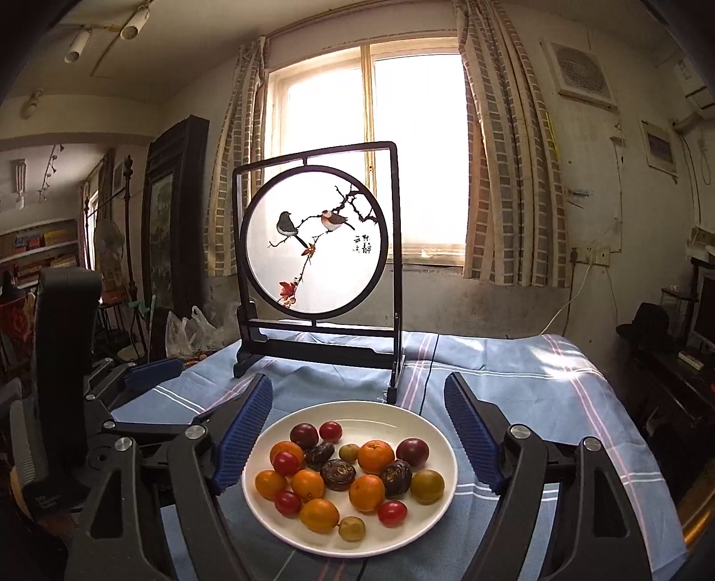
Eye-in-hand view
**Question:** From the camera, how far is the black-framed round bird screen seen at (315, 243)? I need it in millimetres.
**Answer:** ~509 mm

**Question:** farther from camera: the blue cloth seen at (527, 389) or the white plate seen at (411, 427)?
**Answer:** the blue cloth

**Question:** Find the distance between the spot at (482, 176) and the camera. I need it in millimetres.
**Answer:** ~866 mm

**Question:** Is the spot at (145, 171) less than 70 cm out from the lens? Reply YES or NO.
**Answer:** NO

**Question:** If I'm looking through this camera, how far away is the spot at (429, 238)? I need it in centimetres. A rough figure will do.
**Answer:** ~115 cm

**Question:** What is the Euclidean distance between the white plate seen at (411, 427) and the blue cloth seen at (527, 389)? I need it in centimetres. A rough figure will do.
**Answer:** ~27 cm

